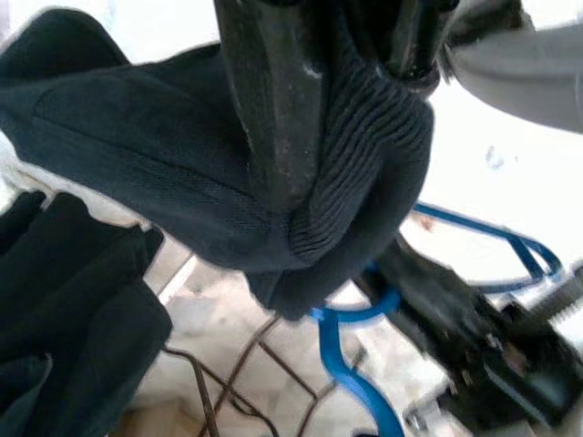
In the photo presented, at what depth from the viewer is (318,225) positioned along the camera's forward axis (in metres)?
0.081

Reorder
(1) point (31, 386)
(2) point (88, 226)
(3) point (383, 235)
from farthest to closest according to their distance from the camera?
1. (2) point (88, 226)
2. (1) point (31, 386)
3. (3) point (383, 235)

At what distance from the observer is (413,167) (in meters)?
0.068

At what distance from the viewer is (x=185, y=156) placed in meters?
0.091

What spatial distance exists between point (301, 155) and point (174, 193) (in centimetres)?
4.3

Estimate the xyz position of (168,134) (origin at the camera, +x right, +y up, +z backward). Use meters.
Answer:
(-0.031, 0.023, -0.094)

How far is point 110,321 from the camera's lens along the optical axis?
59.5 cm

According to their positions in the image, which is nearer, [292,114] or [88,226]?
[292,114]

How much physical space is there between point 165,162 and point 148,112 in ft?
0.053

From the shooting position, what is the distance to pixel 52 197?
0.778m

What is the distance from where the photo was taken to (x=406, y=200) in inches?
2.99

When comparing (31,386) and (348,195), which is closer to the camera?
(348,195)

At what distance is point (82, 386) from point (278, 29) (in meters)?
0.588

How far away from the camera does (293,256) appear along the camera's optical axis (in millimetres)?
94

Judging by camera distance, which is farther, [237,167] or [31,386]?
[31,386]

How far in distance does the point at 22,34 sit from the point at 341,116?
19.6 cm

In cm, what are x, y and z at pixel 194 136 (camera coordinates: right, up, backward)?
(-2.4, 2.1, -9.1)

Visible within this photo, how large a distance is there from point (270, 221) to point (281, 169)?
0.020 metres

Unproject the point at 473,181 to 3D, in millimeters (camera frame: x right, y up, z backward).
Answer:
(471, 107, -951)

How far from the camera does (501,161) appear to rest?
36.43 inches

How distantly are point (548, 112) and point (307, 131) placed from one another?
0.280 metres

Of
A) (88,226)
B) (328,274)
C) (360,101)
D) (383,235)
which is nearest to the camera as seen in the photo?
(360,101)

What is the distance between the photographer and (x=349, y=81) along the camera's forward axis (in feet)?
0.189
